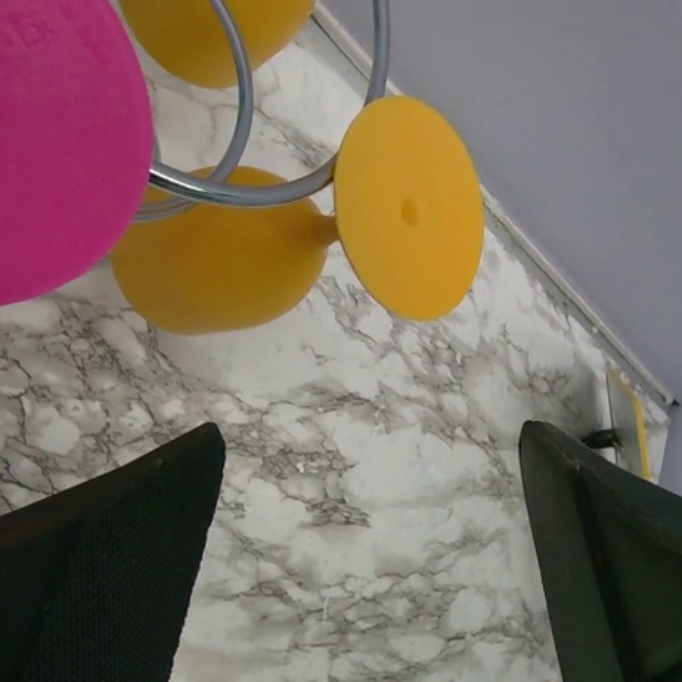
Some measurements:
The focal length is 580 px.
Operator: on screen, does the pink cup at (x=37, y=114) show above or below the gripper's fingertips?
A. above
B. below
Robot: A
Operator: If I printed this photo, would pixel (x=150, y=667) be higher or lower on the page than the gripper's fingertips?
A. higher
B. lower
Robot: B
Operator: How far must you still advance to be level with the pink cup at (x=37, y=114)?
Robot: 1.7 centimeters.
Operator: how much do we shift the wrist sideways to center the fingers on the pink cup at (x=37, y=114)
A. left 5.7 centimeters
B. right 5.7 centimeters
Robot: A
